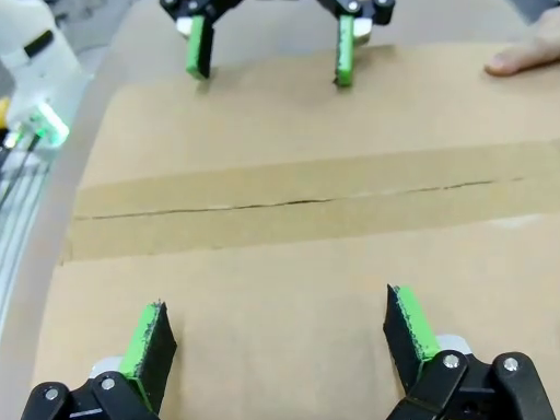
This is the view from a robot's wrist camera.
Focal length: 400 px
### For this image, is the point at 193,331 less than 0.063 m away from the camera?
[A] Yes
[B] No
B

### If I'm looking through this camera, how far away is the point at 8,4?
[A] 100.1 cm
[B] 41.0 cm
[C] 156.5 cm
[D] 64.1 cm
B

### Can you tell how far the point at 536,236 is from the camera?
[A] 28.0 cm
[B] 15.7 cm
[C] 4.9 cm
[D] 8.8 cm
B

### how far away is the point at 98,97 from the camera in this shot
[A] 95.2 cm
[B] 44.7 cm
B

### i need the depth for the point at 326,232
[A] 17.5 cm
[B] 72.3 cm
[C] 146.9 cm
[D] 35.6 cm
A

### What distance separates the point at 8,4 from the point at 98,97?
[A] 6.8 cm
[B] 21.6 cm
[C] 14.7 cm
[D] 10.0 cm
B

